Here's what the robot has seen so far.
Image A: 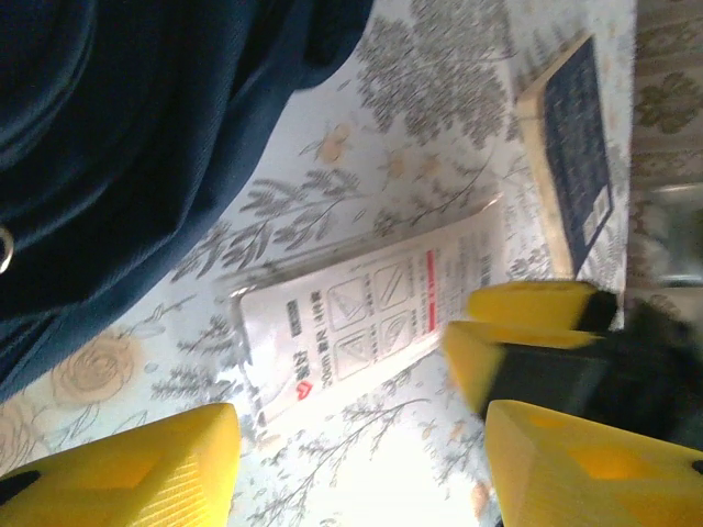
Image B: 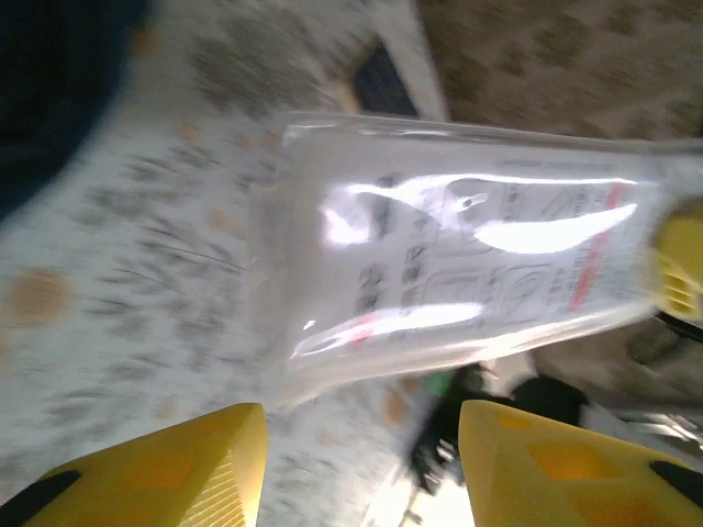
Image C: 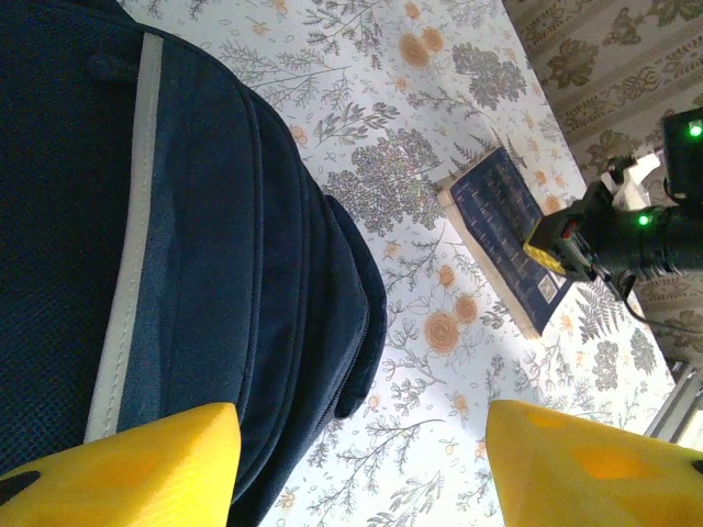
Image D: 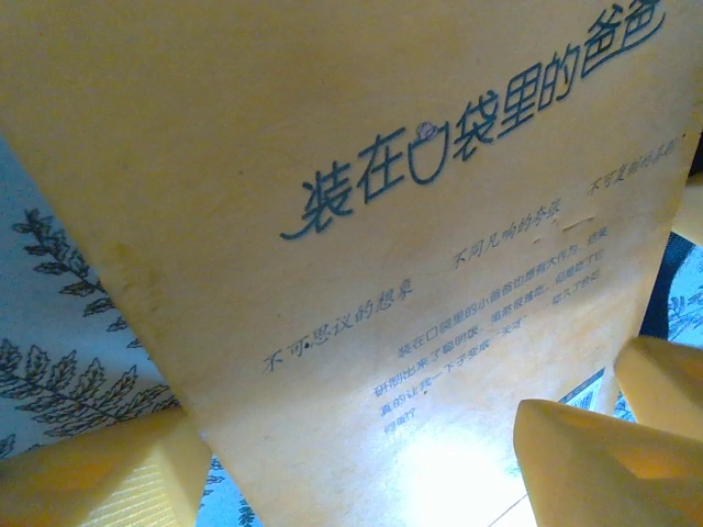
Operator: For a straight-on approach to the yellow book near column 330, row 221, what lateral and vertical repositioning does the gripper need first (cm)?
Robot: 0.6 cm to the left / 4.9 cm up
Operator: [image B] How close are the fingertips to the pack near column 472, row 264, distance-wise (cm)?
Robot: 6.8 cm
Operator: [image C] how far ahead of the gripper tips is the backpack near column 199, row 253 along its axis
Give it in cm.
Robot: 10.5 cm
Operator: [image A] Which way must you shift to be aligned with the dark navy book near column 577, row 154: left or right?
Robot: right
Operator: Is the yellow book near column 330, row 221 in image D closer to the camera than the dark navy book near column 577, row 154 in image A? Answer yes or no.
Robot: yes
